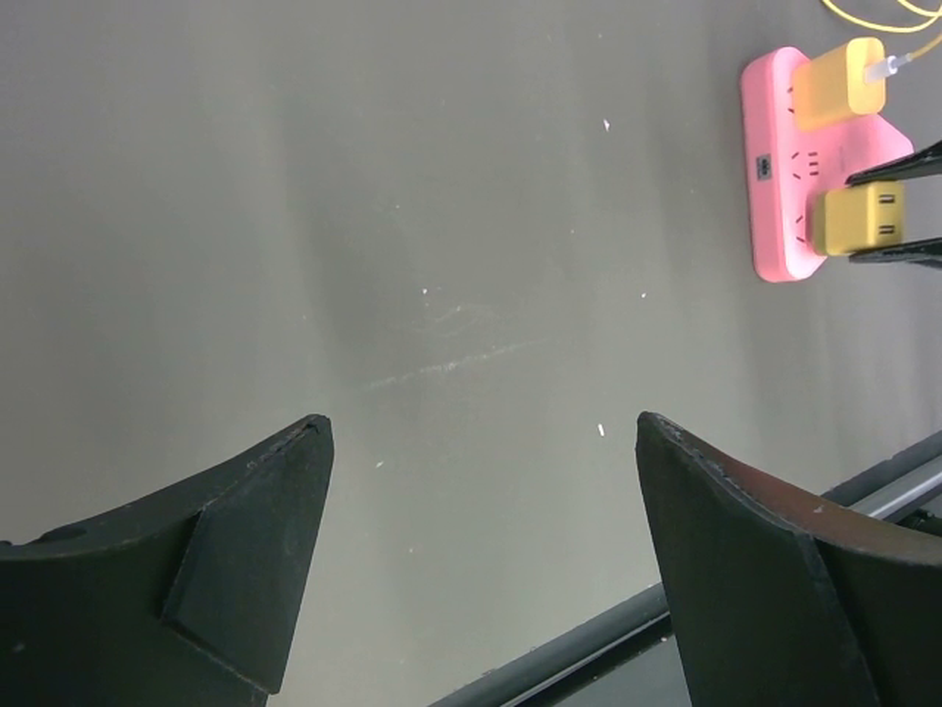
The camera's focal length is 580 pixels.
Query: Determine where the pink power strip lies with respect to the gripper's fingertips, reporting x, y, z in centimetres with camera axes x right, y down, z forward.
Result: (20.4, -14.3, 22.3)
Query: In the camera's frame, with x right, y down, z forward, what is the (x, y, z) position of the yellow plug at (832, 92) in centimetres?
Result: (21.4, -15.8, 34.3)
